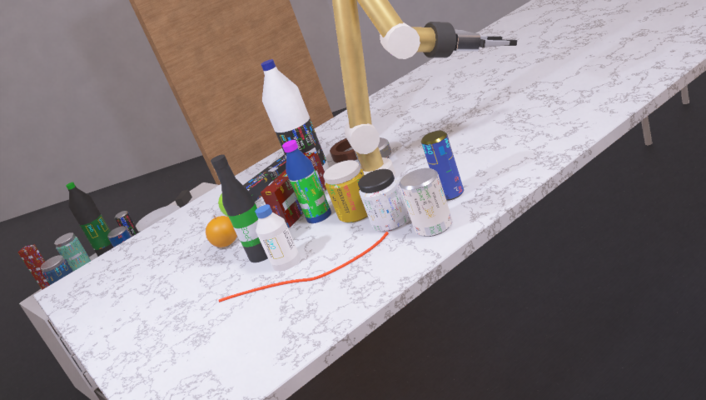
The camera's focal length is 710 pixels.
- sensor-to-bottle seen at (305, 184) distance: 148 cm
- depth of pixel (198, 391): 114 cm
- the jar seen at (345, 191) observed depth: 143 cm
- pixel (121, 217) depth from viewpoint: 269 cm
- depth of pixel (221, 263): 151 cm
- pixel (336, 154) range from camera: 176 cm
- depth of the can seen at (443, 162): 137 cm
